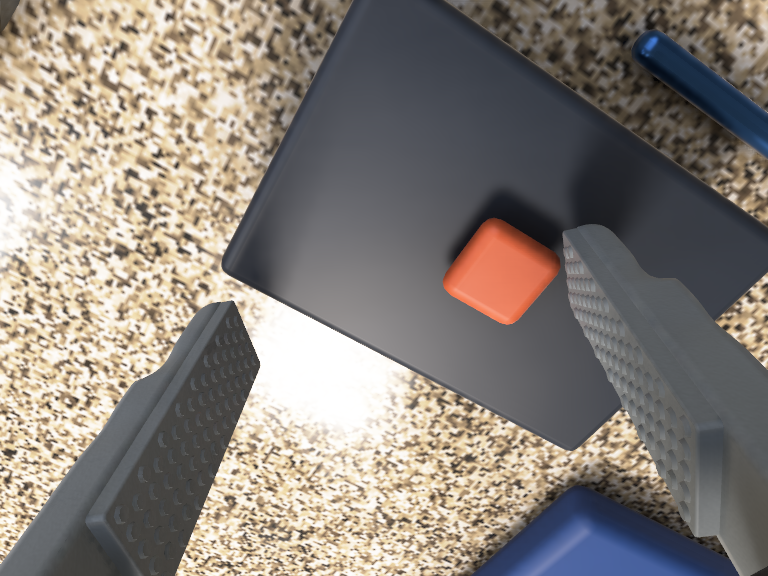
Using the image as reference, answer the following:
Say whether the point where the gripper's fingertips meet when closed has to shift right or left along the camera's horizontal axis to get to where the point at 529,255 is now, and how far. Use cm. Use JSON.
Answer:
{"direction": "right", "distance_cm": 3.2}

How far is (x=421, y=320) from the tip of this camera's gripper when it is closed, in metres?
0.015

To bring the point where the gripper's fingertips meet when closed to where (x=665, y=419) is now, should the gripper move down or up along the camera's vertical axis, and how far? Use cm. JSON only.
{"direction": "down", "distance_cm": 1.8}

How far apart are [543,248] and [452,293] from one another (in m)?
0.025

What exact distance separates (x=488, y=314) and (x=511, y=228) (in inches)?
0.96

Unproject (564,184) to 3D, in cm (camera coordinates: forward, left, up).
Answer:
(13.7, -4.5, 2.6)

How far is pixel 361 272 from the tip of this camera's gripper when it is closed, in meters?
0.013

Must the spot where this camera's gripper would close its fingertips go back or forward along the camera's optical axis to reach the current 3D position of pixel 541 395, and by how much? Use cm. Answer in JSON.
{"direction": "forward", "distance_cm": 2.3}

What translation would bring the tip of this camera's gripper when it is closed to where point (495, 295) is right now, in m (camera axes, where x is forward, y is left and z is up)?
(-0.005, -0.024, 0.000)

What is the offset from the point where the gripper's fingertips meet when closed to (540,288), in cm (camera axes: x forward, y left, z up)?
(-0.6, -3.6, 0.2)

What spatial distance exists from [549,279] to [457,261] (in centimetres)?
2.4

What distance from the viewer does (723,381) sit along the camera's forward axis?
75 mm

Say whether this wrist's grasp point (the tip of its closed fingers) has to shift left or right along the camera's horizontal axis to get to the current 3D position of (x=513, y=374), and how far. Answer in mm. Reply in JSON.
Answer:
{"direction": "right", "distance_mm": 35}

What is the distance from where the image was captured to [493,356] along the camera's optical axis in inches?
6.40

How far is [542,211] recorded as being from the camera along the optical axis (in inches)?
5.53

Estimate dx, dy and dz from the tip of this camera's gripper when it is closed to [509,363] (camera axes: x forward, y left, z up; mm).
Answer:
(17, -33, -20)

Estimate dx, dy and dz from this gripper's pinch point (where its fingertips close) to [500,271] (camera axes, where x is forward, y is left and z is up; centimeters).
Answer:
(-0.9, -2.5, 0.6)

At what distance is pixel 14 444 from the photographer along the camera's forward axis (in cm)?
25.8

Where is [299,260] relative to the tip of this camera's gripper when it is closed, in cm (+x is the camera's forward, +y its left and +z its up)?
(0.4, 2.8, 1.0)

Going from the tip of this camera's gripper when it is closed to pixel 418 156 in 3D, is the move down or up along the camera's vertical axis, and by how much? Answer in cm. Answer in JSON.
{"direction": "up", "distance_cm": 3.5}
